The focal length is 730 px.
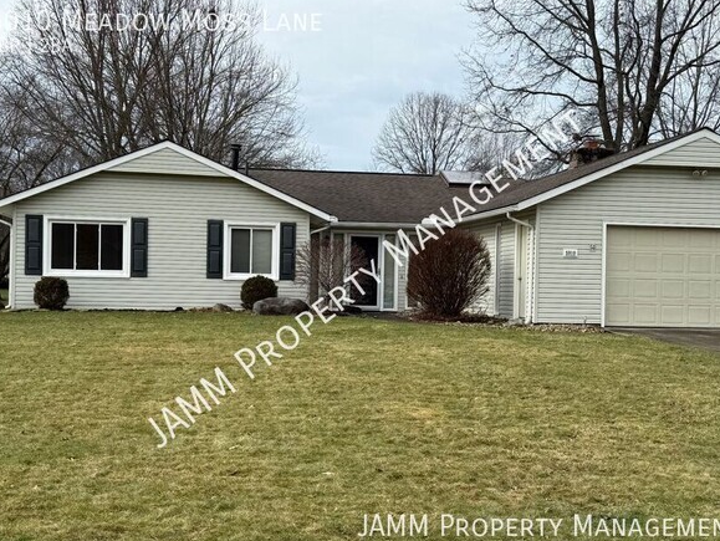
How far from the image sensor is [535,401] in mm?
7130

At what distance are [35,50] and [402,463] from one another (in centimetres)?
2595

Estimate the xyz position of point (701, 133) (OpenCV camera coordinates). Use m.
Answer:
(6.77, -2.71, 14.37)

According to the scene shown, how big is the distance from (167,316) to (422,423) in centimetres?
955

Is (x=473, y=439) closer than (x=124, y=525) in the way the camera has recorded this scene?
No

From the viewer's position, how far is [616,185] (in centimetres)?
1463

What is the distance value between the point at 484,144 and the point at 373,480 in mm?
38003

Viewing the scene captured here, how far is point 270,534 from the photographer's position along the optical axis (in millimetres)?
3904

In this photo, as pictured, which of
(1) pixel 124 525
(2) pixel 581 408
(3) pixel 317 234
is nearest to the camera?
(1) pixel 124 525

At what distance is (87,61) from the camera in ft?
86.3

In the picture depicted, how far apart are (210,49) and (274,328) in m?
18.6

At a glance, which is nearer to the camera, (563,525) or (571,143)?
(563,525)

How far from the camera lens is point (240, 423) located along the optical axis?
622 cm

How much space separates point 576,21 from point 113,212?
20.1 m

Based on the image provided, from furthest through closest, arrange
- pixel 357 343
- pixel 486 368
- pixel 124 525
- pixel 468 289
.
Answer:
pixel 468 289 > pixel 357 343 > pixel 486 368 > pixel 124 525

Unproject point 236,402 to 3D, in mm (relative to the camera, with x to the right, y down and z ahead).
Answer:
(-1184, 1268, 6984)

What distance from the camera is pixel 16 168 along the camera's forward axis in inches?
1146

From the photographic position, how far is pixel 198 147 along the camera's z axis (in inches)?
1105

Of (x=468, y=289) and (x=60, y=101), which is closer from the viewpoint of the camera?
(x=468, y=289)

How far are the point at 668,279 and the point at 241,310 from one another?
29.8 feet

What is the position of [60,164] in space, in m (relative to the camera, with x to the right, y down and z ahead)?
(-12.47, -4.39, 30.35)

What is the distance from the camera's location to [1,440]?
5.56 meters

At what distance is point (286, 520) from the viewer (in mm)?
4095
